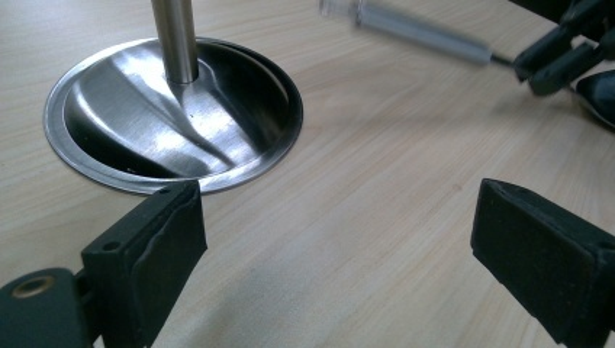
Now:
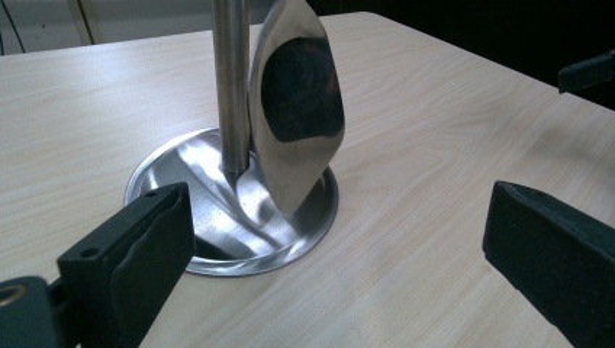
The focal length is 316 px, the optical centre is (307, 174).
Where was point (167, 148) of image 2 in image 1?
[98, 58]
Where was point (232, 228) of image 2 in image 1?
[179, 144]
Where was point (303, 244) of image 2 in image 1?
[262, 162]
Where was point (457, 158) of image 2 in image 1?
[433, 79]
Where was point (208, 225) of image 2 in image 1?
[149, 141]
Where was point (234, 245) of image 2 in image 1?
[181, 163]
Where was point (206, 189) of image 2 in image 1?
[145, 99]
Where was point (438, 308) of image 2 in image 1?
[407, 224]
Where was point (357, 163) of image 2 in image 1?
[325, 80]
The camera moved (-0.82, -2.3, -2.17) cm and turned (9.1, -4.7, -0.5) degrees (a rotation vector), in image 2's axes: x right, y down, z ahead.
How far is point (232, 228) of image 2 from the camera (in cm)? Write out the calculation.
In image 1: (179, 144)
Lens distortion: small
Corrected for the turn = (179, 144) rotated by (-9.1, 4.7, 0.5) degrees = (209, 194)
Shift in y = 194 - 228 = -34 px
Pixels from centre = 194 - 174 = 20 px
Depth = (focal length × move down - pixels from centre × move ahead) / shift = (316 × (-2.3) - 20 × (-2.17)) / (-34) = (-726.8 - (-43.4)) / (-34) = -683.4 / (-34) = 20.1 cm
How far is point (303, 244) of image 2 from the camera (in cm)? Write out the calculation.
In image 1: (262, 162)
Lens distortion: small
Corrected for the turn = (262, 162) rotated by (-9.1, 4.7, 0.5) degrees = (288, 212)
Shift in y = 212 - 244 = -32 px
Pixels from centre = 212 - 174 = 38 px
Depth = (focal length × move down - pixels from centre × move ahead) / shift = (316 × (-2.3) - 38 × (-2.17)) / (-32) = (-726.8 - (-82.46)) / (-32) = -644.34 / (-32) = 20.1 cm
